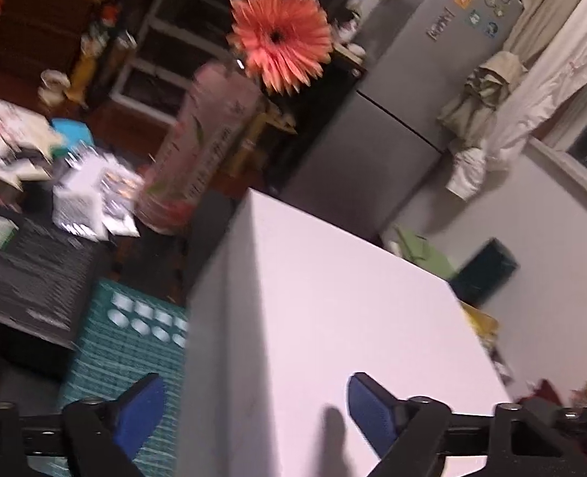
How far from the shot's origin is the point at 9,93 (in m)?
1.330

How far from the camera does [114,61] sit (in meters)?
1.508

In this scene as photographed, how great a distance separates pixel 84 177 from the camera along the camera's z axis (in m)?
0.386

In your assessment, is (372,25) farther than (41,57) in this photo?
Yes

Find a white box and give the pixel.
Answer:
[341, 297]

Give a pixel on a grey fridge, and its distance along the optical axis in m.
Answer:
(412, 67), 1.497 m

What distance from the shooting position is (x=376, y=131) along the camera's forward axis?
5.461 ft

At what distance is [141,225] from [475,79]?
4.755ft

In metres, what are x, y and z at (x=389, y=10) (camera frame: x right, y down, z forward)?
(0.450, -1.041, 1.601)

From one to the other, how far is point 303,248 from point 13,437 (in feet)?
0.738

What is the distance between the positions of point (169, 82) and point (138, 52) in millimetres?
217

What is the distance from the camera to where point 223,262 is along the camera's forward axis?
0.303 meters

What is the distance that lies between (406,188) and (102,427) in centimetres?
187.2

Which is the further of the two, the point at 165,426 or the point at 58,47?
the point at 58,47

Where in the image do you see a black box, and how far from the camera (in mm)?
(24,270), 223 mm

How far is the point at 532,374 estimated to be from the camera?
3.417 ft

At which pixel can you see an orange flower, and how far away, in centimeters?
(279, 35), 31.9 centimeters

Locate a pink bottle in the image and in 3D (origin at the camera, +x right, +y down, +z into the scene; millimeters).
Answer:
[199, 145], at (-85, -87, 364)

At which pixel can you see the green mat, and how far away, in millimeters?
(129, 358), 273 millimeters

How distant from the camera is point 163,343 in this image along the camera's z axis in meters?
0.303

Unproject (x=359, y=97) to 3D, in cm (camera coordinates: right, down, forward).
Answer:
(27.2, -57.6, 157.1)

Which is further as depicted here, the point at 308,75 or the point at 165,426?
the point at 308,75

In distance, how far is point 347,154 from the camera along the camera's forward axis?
67.71 inches
